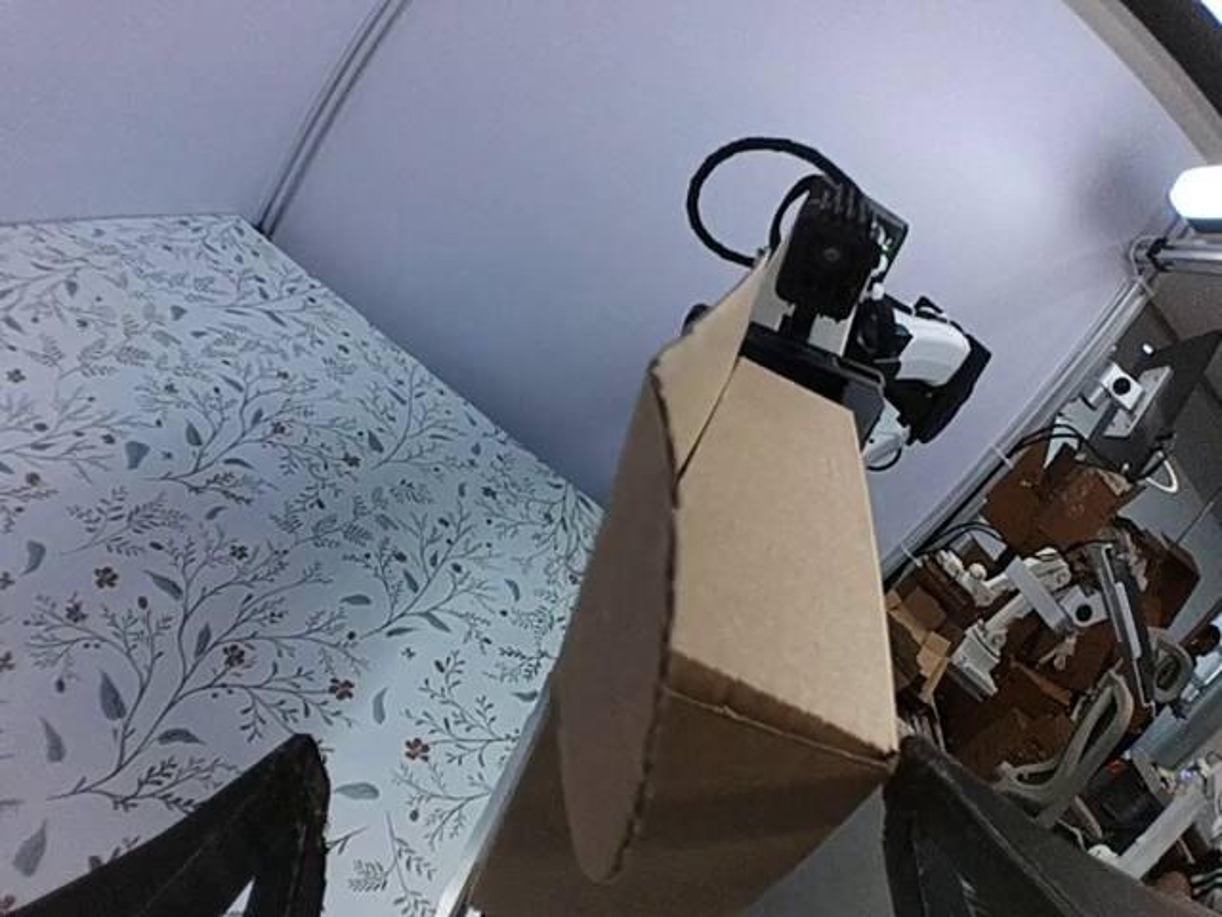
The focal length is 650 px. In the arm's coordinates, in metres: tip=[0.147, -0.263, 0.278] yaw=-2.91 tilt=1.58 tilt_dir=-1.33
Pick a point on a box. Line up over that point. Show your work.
Box: pixel (718, 730)
Spot straight below the gripper: (607, 786)
Error right in the picture ≈ 0.005 m
Error up in the picture ≈ 0.000 m
Picture right, in the arm's axes = (cos(yaw), sin(yaw)) = (cos(-2.91), sin(-2.91)) = (-0.973, -0.230)
Picture up, in the arm's axes = (-sin(yaw), cos(yaw)) = (0.230, -0.973)
Move = error right * picture right + error up * picture up = 0.005 * (-0.973, -0.230) + 0.000 * (0.230, -0.973) = (-0.005, -0.001) m
Goal = tip + move = (0.147, -0.263) + (-0.005, -0.001) = (0.142, -0.264) m
Length of the move = sqrt((-0.005)^2 + (-0.001)^2) = 0.005 m
Lined up to begin with (within 0.02 m)? 0.005 < 0.02, so yes
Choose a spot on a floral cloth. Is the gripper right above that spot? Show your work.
Floral cloth: pixel (270, 535)
Spot straight below the gripper: (607, 786)
Error right in the picture ≈ -0.110 m
Error up in the picture ≈ 0.312 m
Picture right, in the arm's axes = (cos(yaw), sin(yaw)) = (cos(-2.91), sin(-2.91)) = (-0.973, -0.230)
Picture up, in the arm's axes = (-sin(yaw), cos(yaw)) = (0.230, -0.973)
Move = error right * picture right + error up * picture up = -0.110 * (-0.973, -0.230) + 0.312 * (0.230, -0.973) = (0.179, -0.278) m
Goal = tip + move = (0.147, -0.263) + (0.179, -0.278) = (0.326, -0.541) m
Length of the move = sqrt(0.179^2 + (-0.278)^2) = 0.331 m
Lined up (within 0.02 m)? 0.331 >= 0.02, so no
